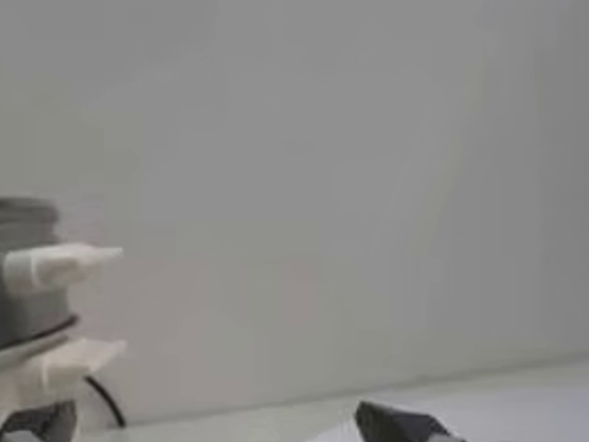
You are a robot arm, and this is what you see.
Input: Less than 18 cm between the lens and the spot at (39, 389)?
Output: no
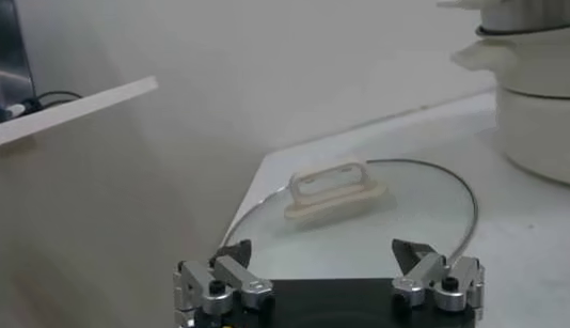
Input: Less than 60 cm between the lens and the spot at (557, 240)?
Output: yes
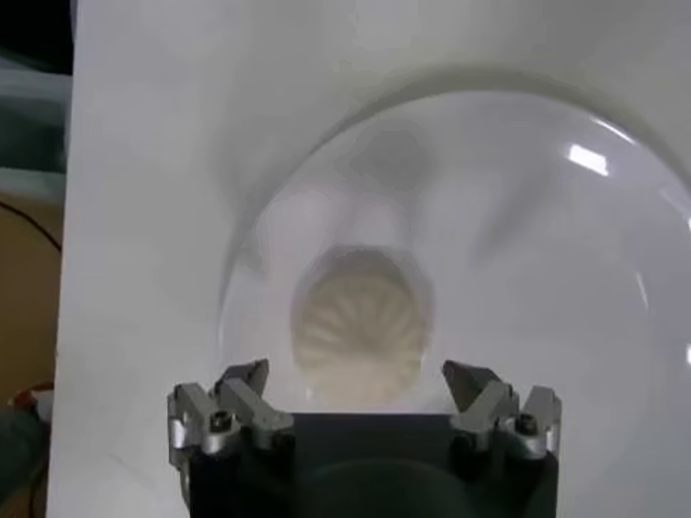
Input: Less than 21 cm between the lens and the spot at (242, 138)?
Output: no
